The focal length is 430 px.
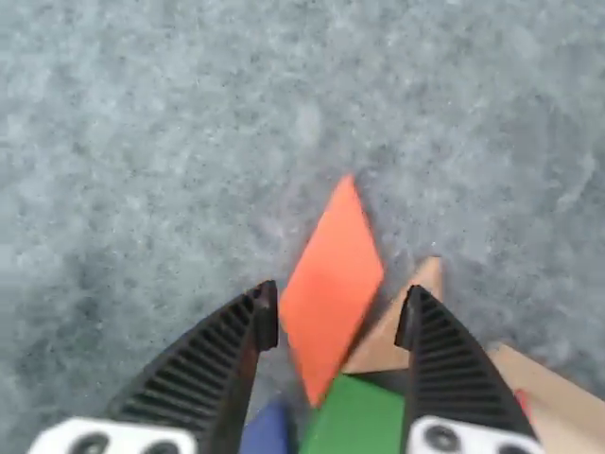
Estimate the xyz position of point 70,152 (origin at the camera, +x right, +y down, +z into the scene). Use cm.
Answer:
(-8.5, -2.6, 16.2)

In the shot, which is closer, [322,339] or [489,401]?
[489,401]

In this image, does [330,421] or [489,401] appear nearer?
[489,401]

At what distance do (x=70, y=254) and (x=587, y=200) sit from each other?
0.610 ft

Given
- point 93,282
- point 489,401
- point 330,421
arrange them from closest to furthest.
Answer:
point 489,401, point 330,421, point 93,282

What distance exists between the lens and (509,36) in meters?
0.155

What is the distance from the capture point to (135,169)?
160 millimetres

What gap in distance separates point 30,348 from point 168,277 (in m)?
0.057

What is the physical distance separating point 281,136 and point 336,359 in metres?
0.081

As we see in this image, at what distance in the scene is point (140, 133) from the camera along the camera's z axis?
0.161m

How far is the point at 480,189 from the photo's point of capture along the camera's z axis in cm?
15.2

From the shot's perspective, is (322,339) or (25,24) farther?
(25,24)

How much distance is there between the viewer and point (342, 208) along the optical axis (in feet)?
0.483

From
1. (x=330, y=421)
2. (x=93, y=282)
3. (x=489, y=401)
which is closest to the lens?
(x=489, y=401)

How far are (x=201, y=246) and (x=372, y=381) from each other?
76 mm

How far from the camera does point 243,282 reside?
154 millimetres

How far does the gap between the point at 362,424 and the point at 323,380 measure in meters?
0.018

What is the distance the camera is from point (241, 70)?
160mm

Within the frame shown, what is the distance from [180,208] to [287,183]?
4.1 centimetres

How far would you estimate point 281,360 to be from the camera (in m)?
0.152

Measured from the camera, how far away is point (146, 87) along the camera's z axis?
0.162 meters

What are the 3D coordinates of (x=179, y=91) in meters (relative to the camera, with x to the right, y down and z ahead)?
(-0.044, -0.049, 0.161)

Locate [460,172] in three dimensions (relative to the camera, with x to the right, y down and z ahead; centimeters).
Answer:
(5.8, -1.7, 15.3)
